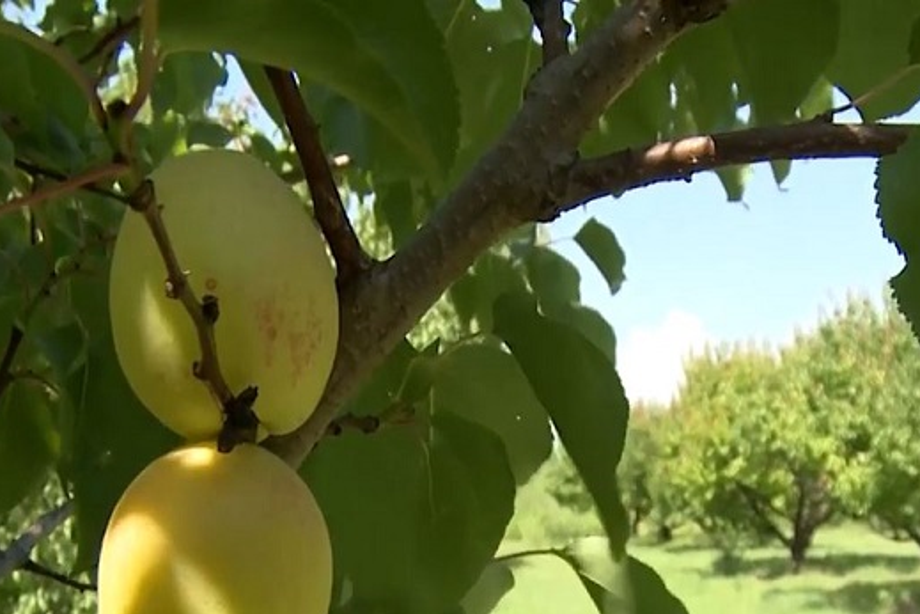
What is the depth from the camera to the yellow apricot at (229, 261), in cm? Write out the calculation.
Edges: (209, 148), (209, 439)
Physical span parallel to the image plane ~ 6.4 cm
Span in pixels = 439 - 148 = 291 px
Focal length ~ 1350 px
Depth = focal length * physical span / span in pixels = 1350 * 6.4 / 291 = 29.7 cm
